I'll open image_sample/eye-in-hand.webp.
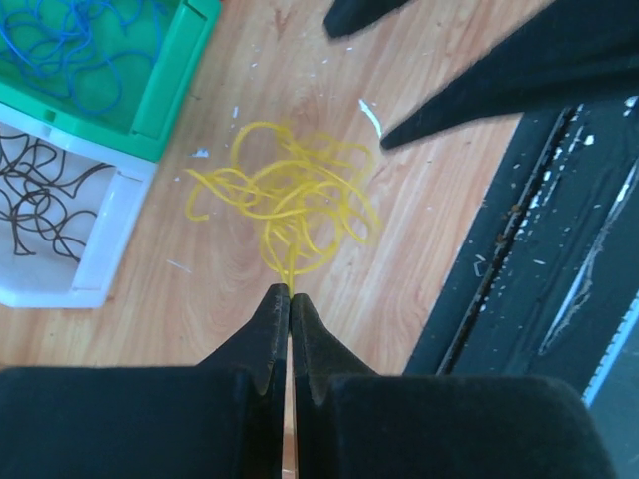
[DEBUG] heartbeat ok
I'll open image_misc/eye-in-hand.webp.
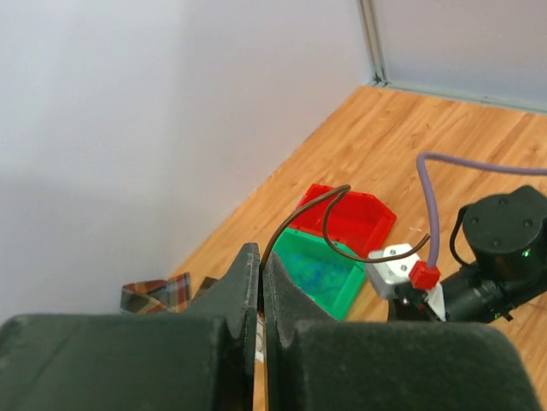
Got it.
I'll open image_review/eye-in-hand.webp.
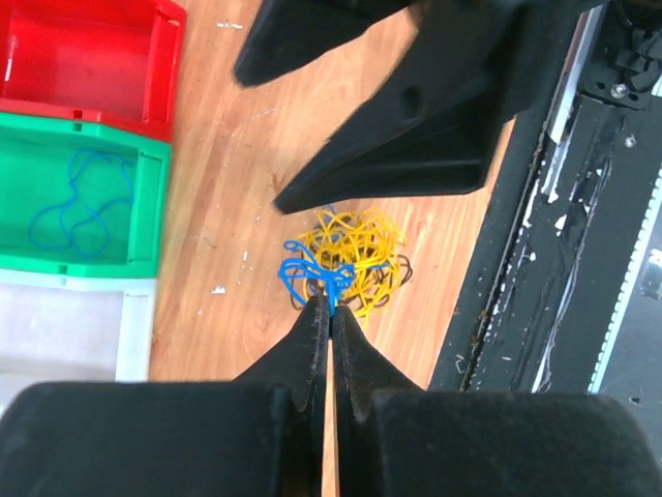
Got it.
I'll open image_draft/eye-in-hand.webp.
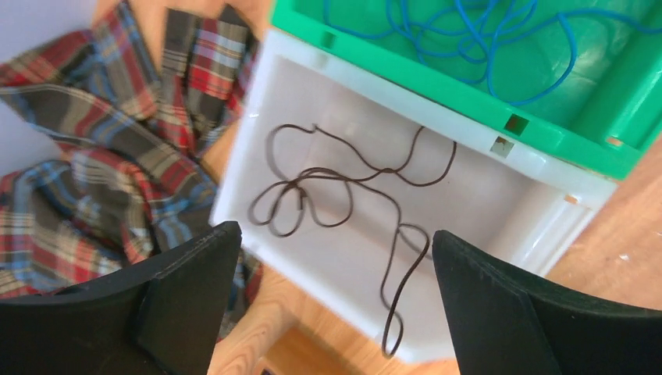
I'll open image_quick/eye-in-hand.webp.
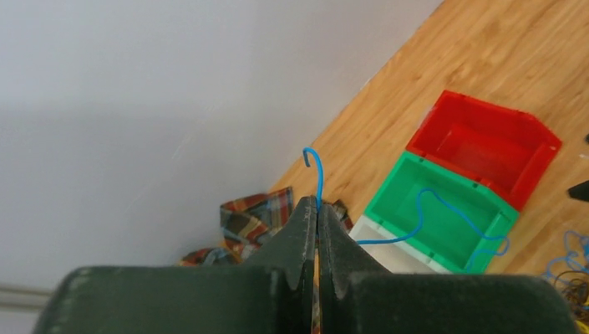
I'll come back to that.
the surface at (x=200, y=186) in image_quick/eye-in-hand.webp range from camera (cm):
69.2
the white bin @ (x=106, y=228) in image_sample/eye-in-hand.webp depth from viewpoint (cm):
29.9
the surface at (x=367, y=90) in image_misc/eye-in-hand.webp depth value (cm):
107.0
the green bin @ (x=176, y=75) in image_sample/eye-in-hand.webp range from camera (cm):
29.1
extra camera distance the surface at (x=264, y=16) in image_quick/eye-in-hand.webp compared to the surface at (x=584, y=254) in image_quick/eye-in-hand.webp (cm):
12.4
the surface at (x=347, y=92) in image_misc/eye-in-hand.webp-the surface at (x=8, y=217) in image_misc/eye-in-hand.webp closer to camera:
surface at (x=8, y=217) in image_misc/eye-in-hand.webp
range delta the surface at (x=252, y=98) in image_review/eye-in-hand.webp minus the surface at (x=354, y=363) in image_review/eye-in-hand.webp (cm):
33.9
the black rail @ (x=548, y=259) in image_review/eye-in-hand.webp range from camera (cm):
44.4
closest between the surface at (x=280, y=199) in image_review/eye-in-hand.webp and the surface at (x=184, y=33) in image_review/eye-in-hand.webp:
surface at (x=280, y=199) in image_review/eye-in-hand.webp
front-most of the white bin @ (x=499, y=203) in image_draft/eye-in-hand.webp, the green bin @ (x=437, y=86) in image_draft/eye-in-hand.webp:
green bin
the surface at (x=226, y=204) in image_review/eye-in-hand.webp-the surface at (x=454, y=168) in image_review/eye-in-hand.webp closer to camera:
surface at (x=454, y=168) in image_review/eye-in-hand.webp
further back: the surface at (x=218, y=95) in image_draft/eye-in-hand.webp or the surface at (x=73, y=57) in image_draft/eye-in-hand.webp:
surface at (x=73, y=57) in image_draft/eye-in-hand.webp
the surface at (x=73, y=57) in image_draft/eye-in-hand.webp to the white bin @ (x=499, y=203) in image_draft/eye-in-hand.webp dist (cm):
40.5
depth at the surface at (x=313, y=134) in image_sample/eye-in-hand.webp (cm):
34.1
